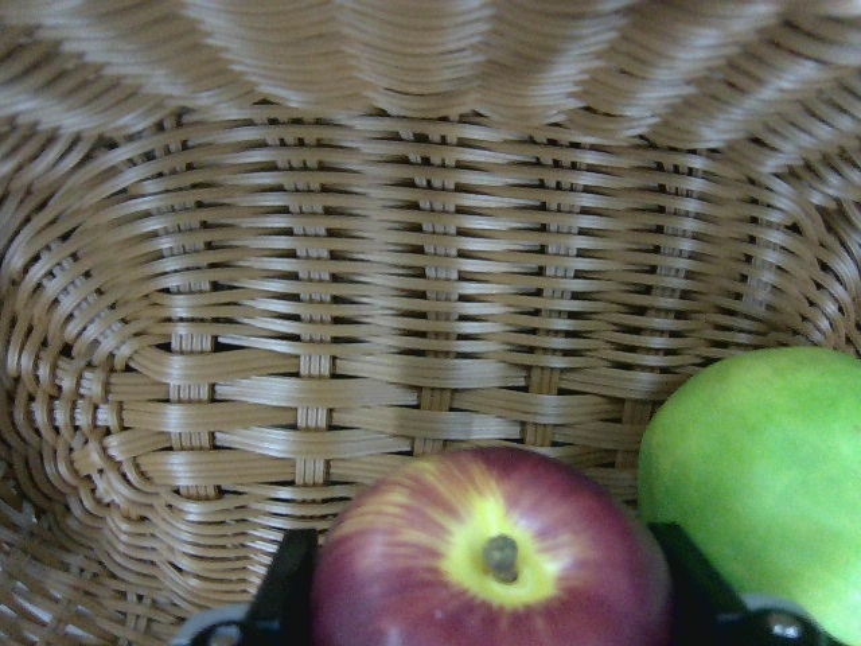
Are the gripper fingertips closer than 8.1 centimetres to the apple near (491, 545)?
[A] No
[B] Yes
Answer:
[B] Yes
